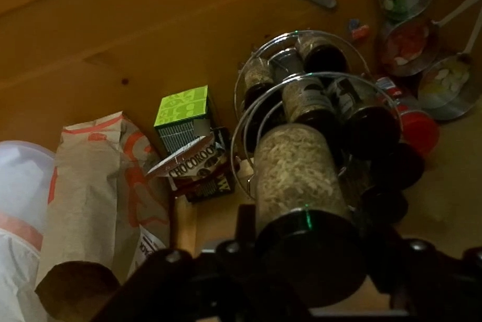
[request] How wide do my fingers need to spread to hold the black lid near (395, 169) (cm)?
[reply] 4.4 cm
